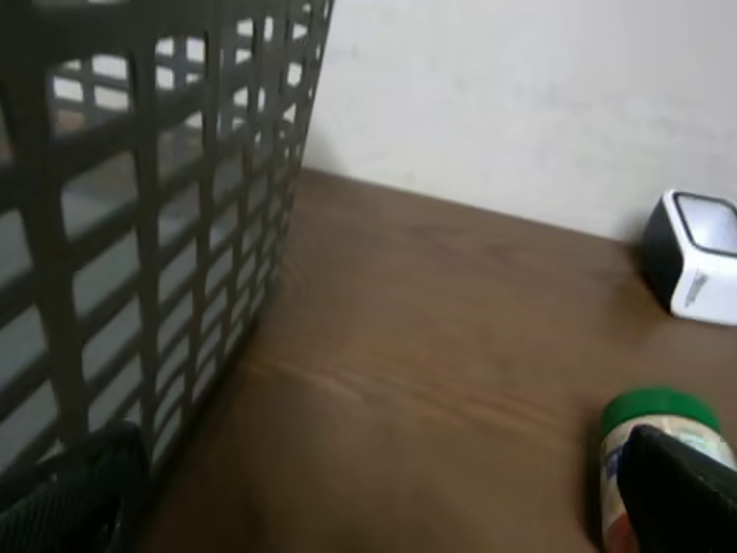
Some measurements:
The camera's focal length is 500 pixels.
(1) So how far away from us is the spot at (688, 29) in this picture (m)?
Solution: Estimated at 0.482 m.
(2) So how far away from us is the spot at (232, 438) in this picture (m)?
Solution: Estimated at 0.284 m.
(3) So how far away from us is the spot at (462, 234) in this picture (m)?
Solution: Estimated at 0.547 m.
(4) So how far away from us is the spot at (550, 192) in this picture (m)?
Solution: Estimated at 0.588 m.
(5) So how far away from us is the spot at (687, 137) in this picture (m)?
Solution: Estimated at 0.528 m.
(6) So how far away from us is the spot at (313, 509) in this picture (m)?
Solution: Estimated at 0.256 m.
